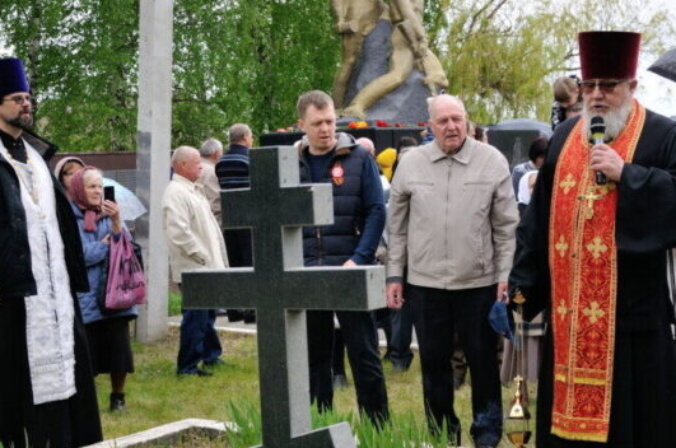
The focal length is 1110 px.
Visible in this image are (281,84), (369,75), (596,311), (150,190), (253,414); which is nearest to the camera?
(596,311)

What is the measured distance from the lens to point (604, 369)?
4555mm

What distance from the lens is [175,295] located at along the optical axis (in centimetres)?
1384

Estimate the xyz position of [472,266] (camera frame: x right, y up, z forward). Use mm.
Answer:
(737, -233, 6025)

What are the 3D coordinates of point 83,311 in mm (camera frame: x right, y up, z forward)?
(-1789, -614, 7916)

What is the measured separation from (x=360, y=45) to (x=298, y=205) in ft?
48.6

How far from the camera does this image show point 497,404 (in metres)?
6.20

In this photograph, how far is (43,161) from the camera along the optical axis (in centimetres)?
617

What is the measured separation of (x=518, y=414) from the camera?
5143 millimetres

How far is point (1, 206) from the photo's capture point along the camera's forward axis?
582 cm

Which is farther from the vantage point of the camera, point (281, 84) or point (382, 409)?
point (281, 84)

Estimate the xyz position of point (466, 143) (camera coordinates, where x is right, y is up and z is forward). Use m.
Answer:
(0.72, 0.45, 6.16)

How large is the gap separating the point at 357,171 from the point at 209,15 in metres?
17.9

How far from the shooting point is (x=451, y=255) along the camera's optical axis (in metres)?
6.05

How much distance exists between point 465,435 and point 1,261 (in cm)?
287

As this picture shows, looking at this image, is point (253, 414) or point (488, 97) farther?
point (488, 97)

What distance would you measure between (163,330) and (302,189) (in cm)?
794

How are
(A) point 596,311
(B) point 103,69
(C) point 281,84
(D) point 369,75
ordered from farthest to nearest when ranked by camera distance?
(C) point 281,84, (B) point 103,69, (D) point 369,75, (A) point 596,311

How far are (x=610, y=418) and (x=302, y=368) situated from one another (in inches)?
56.1

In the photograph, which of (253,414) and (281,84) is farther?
(281,84)

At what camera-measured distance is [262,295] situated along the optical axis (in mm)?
3883

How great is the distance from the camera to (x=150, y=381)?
9221mm

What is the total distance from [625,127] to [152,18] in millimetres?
7188
